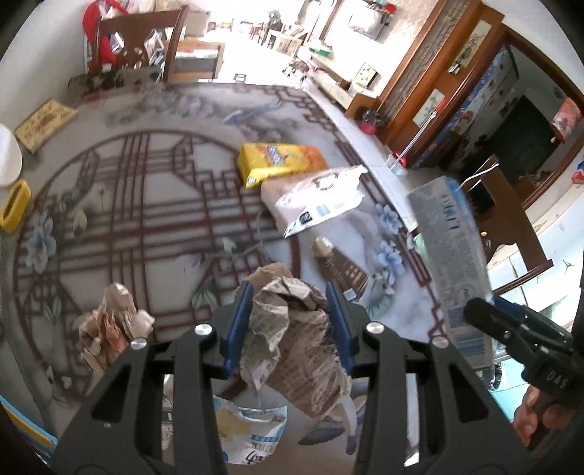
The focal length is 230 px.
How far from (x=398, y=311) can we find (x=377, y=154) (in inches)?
87.03

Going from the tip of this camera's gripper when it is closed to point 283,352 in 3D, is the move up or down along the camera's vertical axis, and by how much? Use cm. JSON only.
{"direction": "down", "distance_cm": 2.1}

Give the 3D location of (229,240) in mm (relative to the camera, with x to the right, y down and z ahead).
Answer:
(-73, 14, 265)

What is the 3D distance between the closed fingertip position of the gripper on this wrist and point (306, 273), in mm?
147

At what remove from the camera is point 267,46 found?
11.368ft

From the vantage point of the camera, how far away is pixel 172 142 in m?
0.320

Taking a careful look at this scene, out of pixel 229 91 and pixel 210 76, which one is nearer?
pixel 229 91

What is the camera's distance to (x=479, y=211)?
236.5 centimetres

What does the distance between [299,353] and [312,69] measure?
361.1 centimetres

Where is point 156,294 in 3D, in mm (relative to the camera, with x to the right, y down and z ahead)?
(-142, 69, 201)

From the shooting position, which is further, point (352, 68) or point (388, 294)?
point (352, 68)

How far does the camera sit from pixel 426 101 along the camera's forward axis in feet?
5.855

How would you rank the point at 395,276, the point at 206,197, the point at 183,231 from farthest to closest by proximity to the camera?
the point at 395,276, the point at 206,197, the point at 183,231

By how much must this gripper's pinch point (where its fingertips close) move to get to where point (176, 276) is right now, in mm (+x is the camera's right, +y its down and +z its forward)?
(-124, 17, 89)

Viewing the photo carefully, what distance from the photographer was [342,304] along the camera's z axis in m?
0.096

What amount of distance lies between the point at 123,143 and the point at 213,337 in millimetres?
383

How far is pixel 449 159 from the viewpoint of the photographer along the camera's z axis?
2.551 meters

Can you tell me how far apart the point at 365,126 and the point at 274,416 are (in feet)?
8.845

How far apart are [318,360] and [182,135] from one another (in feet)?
1.273

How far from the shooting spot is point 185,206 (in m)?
0.268

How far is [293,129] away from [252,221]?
0.852 feet

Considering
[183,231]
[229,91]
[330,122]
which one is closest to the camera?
[183,231]

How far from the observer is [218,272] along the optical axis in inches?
9.44

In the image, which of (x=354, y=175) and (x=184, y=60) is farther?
(x=184, y=60)

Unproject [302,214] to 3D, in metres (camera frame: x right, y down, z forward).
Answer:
(0.016, -0.020, 0.300)

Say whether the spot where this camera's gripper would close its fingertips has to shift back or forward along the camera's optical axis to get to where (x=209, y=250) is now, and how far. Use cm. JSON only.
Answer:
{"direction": "forward", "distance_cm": 11.9}

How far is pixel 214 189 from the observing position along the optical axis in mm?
298
